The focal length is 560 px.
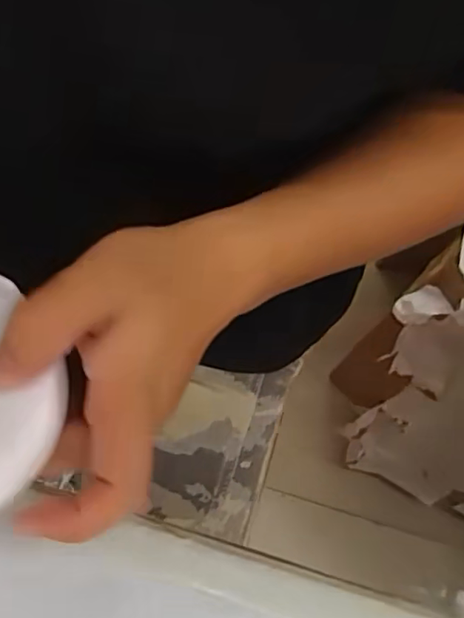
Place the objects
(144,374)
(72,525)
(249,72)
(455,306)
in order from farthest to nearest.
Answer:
(455,306)
(249,72)
(144,374)
(72,525)

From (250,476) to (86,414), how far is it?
24.0cm

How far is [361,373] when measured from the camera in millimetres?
975

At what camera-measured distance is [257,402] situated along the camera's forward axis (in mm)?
427

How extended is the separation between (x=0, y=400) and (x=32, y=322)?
3.1 centimetres

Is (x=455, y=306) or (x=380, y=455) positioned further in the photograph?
(x=380, y=455)

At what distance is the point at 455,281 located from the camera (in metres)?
0.72

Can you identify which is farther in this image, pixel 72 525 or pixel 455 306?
pixel 455 306

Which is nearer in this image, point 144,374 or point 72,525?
point 72,525

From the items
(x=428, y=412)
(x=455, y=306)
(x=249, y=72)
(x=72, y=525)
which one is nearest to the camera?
(x=72, y=525)

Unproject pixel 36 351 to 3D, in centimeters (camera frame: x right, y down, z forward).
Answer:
(-7.0, 1.5, 19.5)

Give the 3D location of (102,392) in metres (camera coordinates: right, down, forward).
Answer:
(-0.047, 0.030, 0.197)

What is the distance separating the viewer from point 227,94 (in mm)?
299

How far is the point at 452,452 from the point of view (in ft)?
2.88

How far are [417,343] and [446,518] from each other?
40.1 centimetres

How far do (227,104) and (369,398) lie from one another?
739 mm

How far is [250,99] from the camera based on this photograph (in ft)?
0.96

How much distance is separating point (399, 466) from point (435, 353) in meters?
0.29

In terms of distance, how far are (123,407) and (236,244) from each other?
0.307 feet

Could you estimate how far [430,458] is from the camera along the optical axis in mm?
920

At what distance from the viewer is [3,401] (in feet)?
0.64

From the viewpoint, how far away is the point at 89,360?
0.664 feet

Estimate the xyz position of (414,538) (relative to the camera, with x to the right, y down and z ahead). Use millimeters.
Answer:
(319, 401, 959)
